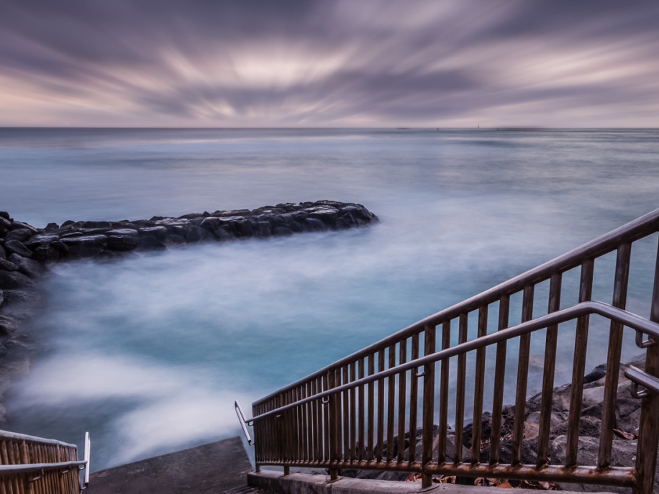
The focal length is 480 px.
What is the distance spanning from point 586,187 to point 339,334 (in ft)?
104

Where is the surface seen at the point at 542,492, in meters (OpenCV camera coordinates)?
(1.08, 1.23, 2.32)

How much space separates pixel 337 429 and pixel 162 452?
5.62 m

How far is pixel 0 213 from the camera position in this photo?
21.2m

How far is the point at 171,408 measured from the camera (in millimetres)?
10325

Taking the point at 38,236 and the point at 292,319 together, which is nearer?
the point at 292,319

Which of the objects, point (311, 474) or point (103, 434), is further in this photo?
point (103, 434)

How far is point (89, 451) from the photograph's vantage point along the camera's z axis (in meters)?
8.52

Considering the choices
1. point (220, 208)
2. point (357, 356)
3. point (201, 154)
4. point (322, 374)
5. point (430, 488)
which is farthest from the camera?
point (201, 154)

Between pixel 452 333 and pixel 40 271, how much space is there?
13339 millimetres

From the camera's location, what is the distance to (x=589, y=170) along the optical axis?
47835 mm

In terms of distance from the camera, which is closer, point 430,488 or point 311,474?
point 430,488

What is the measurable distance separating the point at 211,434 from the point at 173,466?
169 cm

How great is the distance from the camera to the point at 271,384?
1134 cm

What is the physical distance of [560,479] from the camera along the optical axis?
85.7 inches

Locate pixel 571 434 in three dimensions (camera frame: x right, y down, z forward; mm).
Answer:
(1142, 881, 2127)

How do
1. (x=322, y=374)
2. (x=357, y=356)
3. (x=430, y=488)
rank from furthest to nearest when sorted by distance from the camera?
(x=322, y=374), (x=357, y=356), (x=430, y=488)

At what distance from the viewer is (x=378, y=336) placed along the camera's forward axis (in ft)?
43.4

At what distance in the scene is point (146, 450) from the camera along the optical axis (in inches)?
361

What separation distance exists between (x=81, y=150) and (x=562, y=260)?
95.0 meters

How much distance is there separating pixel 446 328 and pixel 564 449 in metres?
1.91

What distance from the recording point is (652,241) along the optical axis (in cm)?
1994

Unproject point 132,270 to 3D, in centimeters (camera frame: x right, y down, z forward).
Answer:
(-640, 73, 1784)
